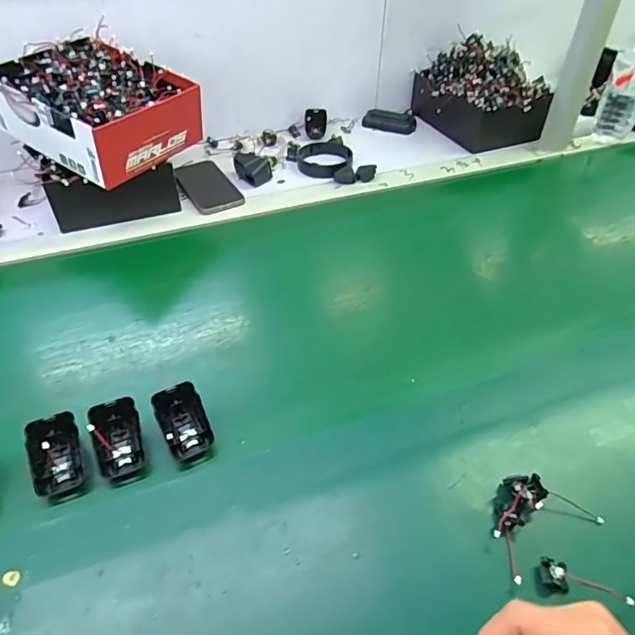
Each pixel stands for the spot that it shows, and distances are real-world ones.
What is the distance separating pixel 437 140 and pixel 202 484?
31.04 inches

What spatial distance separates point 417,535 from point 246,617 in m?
0.155

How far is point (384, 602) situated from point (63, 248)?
0.611 metres

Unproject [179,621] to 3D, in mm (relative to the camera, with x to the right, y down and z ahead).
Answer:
(-106, 231, 400)

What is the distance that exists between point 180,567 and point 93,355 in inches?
10.64

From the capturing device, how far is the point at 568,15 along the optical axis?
2.807ft

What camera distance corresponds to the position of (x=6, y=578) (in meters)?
0.415

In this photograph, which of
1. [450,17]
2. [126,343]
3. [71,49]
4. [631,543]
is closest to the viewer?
[631,543]

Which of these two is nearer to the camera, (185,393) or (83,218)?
(185,393)

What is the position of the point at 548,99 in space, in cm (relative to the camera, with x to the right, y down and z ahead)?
(43.2, -40.9, 92.1)

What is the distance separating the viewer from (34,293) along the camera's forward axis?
0.796 m

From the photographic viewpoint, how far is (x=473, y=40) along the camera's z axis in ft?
3.165

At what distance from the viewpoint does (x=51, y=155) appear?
68.9 cm

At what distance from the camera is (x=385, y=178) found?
86.8 cm

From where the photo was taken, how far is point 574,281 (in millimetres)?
949

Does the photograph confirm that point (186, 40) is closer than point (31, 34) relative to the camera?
No

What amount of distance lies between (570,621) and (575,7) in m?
0.938

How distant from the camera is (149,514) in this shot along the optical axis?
0.454 m

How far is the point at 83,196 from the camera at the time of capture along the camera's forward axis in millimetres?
708

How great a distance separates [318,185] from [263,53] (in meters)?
0.280

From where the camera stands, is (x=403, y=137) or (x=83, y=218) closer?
(x=83, y=218)

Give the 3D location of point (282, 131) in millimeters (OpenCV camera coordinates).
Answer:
(-71, -379, 1000)

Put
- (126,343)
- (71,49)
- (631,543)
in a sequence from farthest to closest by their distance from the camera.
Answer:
(71,49) > (126,343) > (631,543)
